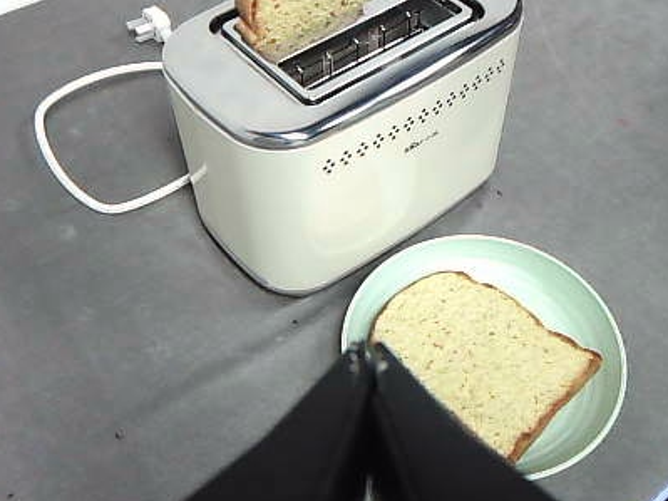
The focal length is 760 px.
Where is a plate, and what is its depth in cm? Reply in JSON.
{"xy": [519, 270], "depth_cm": 59.2}
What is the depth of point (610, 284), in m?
0.599
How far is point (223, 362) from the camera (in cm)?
55.9
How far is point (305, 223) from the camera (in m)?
0.517
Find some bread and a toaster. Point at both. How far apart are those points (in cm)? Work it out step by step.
Bread: pixel (476, 347), depth ~ 54.6 cm
Toaster: pixel (327, 153), depth ~ 47.4 cm
Gap in the image plane ~ 16.9 cm
Depth gap = 54.6 - 47.4 = 7.2 cm
Straight-line distance = sqrt(gap in the image plane**2 + depth gap**2) = sqrt(16.9**2 + 7.2**2) = 18.4 cm
